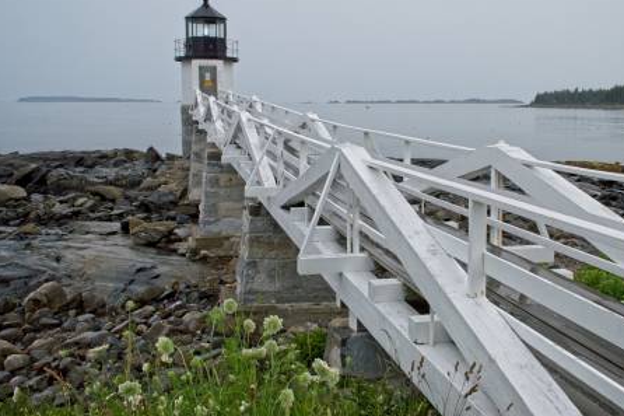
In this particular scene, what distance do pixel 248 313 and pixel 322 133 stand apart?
462 cm

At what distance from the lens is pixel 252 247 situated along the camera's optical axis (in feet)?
30.8

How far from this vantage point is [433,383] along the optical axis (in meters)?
3.81

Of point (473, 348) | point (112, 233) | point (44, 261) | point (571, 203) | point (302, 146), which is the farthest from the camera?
point (112, 233)

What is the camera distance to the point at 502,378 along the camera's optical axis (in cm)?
319

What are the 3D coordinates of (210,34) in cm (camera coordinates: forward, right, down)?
(3741, -527, -904)

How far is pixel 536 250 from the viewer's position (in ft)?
18.2

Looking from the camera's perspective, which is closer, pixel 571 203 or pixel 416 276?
pixel 416 276

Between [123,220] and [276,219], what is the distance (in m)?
10.8

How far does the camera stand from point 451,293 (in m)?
3.68

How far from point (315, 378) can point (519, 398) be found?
97 cm

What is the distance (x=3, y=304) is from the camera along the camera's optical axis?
11.9m

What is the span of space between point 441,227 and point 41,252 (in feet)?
37.6

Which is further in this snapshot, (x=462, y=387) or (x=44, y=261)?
(x=44, y=261)

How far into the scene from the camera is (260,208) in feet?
32.1

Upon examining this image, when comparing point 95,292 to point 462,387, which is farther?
point 95,292

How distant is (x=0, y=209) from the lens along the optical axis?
70.5 ft

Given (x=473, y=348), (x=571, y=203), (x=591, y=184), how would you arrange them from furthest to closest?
1. (x=591, y=184)
2. (x=571, y=203)
3. (x=473, y=348)

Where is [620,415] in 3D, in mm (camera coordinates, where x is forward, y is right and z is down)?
(3171, 1387, 932)

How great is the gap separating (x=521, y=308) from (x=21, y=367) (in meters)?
6.75

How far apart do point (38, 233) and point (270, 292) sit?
10721mm

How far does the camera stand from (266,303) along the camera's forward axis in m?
9.22

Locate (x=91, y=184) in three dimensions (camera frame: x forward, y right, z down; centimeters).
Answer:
(2685, -809, -89)
